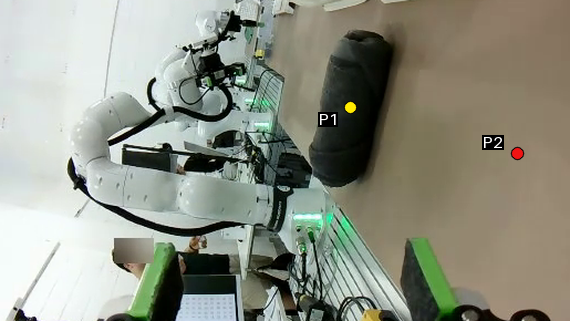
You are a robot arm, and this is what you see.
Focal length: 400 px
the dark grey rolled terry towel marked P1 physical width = 3.2 in.
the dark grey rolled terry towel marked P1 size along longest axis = 8.4 in.
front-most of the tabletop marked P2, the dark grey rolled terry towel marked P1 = The tabletop.
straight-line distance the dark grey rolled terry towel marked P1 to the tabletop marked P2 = 10.1 in.
